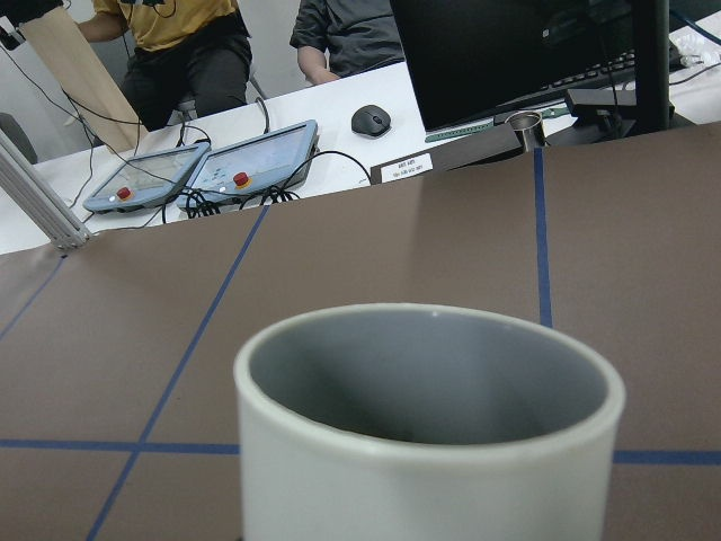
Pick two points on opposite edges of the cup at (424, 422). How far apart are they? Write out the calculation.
Real size ≈ 7.6 cm
Opposite edges: (240, 422), (617, 422)
Size in pixels = 617 - 240 = 377 px
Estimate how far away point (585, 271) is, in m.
0.492
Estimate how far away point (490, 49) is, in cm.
66.1
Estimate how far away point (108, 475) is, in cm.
51.9
